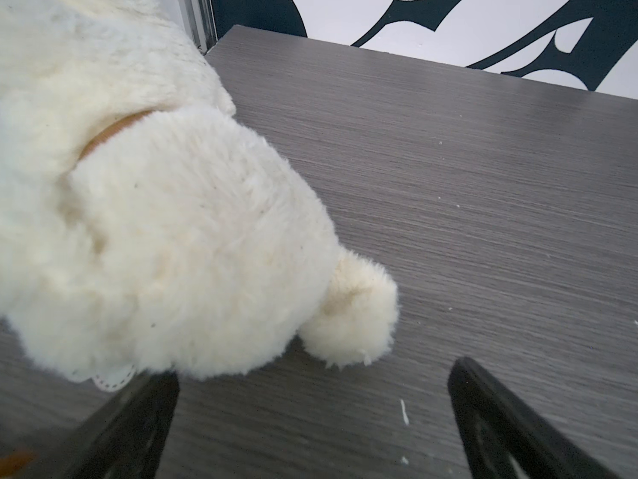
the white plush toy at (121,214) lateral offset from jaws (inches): left: 2.1
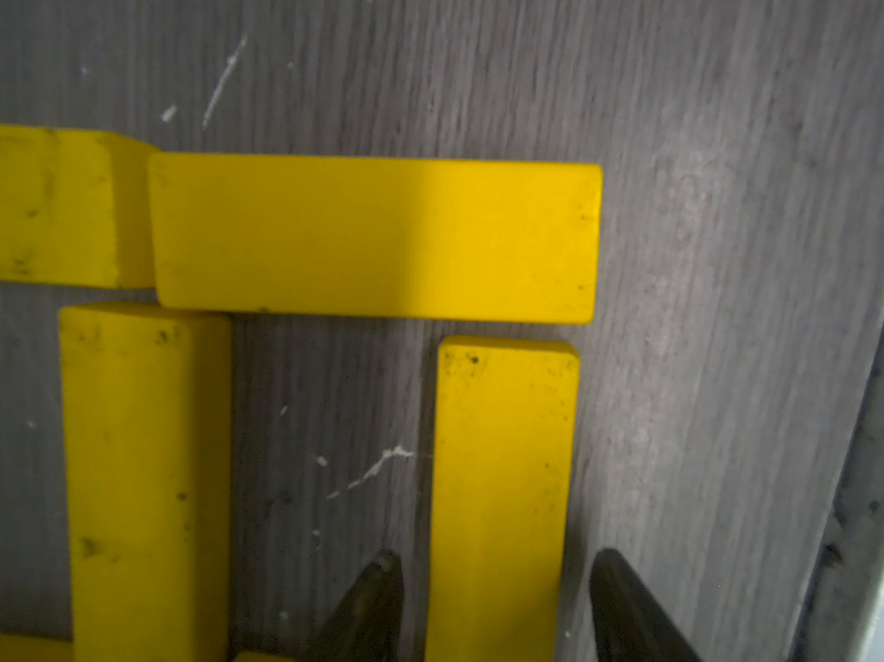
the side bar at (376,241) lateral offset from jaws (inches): left: 0.9
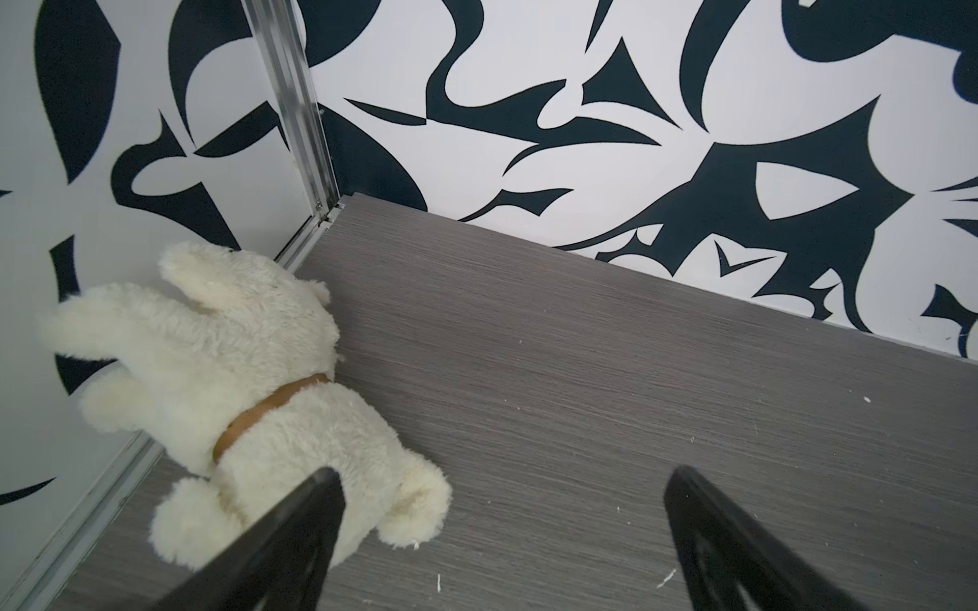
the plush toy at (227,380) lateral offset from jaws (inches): left: 6.9
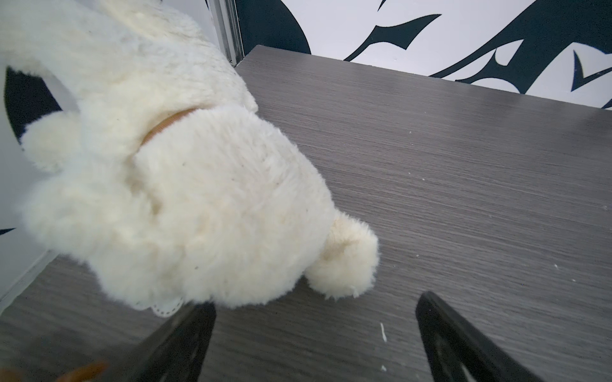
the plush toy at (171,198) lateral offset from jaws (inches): left: 2.1
